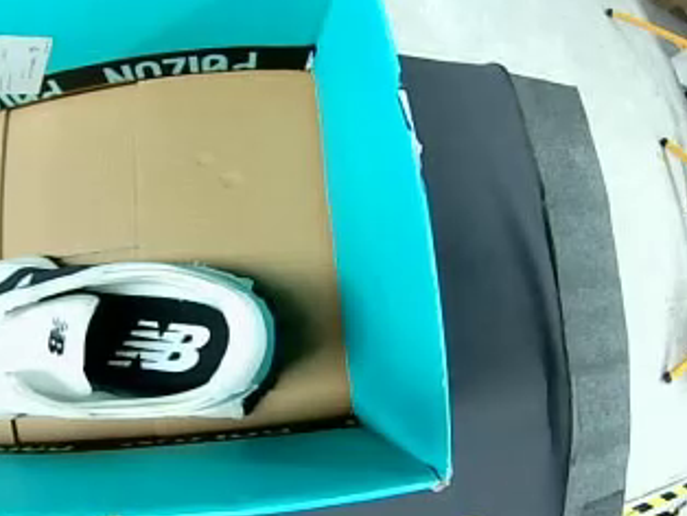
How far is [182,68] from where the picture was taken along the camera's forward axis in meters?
0.322

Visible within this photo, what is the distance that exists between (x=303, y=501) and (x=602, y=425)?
0.347m

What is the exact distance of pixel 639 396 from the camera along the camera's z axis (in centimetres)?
127.5

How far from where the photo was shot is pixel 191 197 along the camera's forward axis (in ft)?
1.043

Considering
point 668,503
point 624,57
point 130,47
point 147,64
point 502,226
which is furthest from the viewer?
point 624,57

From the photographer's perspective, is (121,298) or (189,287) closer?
(189,287)

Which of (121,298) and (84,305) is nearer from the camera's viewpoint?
(84,305)

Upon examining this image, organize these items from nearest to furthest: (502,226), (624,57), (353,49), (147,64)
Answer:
(353,49) → (147,64) → (502,226) → (624,57)

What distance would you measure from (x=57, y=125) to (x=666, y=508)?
6.618ft

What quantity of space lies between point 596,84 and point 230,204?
1.718 metres

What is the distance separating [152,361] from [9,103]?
0.828 feet

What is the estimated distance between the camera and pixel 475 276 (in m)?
0.359

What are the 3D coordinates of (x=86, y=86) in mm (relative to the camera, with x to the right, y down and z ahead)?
(-194, -148, 307)

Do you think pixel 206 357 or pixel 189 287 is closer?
pixel 189 287

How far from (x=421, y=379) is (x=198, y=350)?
5.28 inches

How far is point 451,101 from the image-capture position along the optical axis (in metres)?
0.388

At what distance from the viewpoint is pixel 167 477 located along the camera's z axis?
189 millimetres

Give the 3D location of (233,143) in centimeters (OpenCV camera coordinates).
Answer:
(-8.0, -8.8, 33.2)

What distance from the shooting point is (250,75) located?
13.59 inches

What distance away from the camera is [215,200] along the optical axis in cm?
32.1

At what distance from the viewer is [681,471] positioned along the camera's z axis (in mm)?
1287

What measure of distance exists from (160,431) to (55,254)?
0.499 feet

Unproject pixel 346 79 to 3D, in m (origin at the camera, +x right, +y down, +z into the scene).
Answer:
(0.004, -0.109, 0.265)
